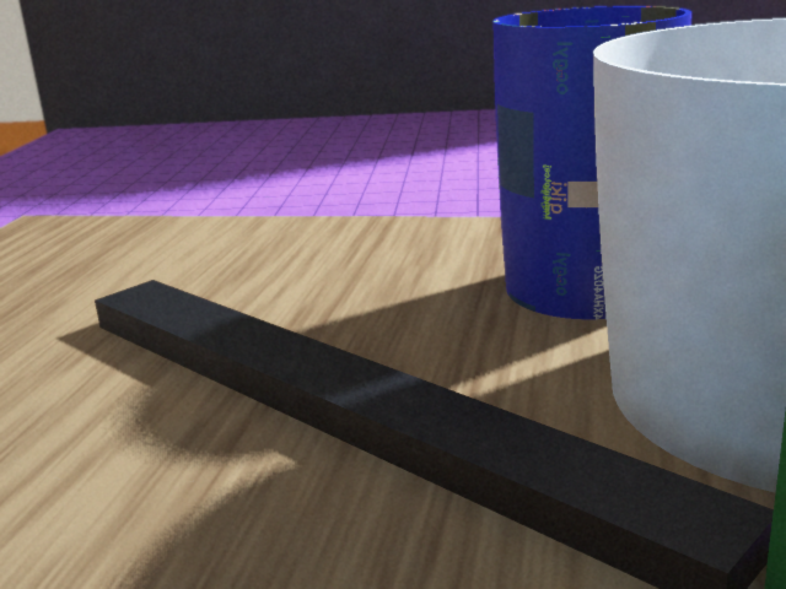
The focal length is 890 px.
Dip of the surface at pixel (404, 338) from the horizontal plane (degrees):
0 degrees
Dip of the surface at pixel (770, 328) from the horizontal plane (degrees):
85 degrees
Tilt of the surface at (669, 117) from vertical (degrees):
2 degrees
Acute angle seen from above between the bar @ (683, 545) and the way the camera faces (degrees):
45 degrees
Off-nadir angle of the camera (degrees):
68 degrees
